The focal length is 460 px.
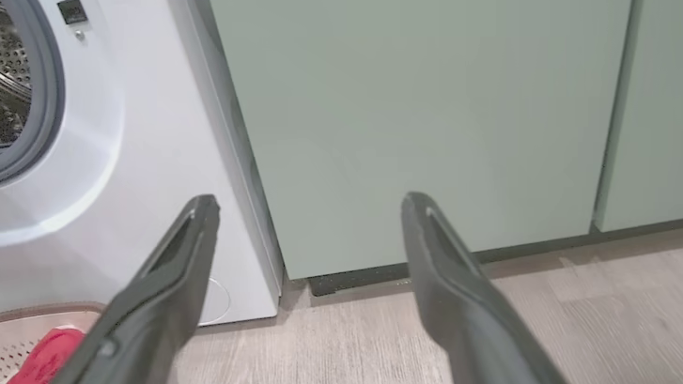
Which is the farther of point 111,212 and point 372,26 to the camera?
point 111,212

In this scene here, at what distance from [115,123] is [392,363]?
466mm

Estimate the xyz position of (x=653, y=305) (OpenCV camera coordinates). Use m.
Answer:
(0.422, 0.154, 0.651)

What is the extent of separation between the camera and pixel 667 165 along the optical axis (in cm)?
60.1

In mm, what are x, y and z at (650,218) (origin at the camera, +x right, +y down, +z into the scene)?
(420, 35, 650)

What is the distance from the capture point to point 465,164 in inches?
22.42

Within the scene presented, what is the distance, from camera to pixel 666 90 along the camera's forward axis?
1.763ft

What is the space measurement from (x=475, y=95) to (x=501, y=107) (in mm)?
36

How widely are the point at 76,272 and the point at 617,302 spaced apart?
743 millimetres

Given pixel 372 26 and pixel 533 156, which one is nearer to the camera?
pixel 372 26

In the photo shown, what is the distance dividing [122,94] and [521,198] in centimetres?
49.7

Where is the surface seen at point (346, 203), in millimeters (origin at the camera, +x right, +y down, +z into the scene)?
(6, 14, 585)

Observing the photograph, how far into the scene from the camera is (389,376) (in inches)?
24.34

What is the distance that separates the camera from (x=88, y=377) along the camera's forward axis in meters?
0.062

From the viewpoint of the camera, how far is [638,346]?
1.989ft

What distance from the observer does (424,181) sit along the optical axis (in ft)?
1.900

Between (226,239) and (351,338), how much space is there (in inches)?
9.31

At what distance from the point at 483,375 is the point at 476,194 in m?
0.552

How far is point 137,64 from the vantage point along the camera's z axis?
1.451 feet

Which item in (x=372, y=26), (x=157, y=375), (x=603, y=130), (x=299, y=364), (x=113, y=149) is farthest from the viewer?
(x=299, y=364)

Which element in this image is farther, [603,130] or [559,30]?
[603,130]

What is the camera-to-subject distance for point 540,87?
0.521 meters

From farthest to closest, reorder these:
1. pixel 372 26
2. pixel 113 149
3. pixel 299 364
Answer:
pixel 299 364
pixel 113 149
pixel 372 26
